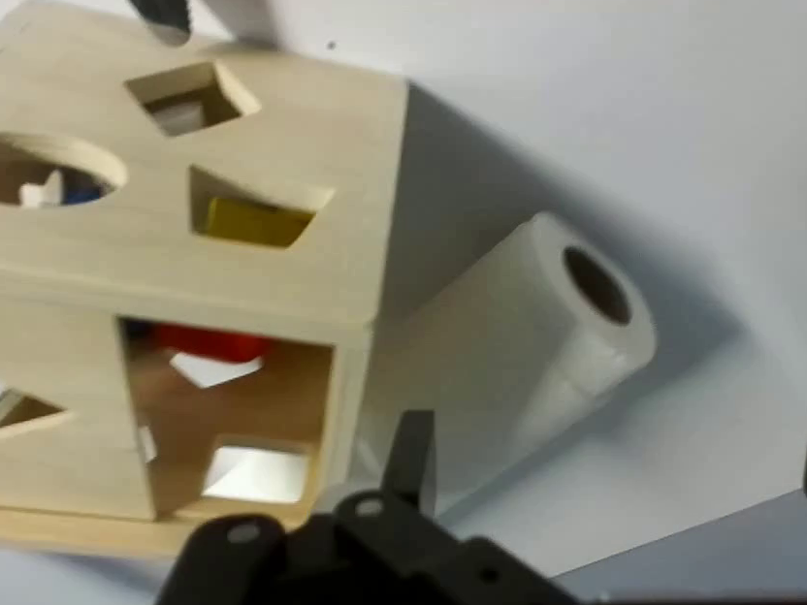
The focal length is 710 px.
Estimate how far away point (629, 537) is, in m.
0.557
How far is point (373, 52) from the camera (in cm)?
27.4
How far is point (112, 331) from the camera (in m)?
0.201
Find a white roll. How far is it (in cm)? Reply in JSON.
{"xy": [488, 347], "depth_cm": 30.4}
